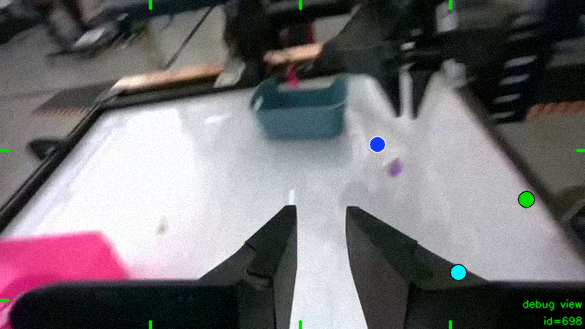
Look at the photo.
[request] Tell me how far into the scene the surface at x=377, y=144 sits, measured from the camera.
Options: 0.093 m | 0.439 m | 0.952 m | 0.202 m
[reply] 0.439 m
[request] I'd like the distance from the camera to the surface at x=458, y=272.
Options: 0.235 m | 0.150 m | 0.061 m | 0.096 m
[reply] 0.061 m
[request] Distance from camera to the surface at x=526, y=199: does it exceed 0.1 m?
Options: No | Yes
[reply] Yes
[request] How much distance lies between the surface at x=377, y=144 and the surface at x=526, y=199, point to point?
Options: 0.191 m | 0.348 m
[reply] 0.191 m
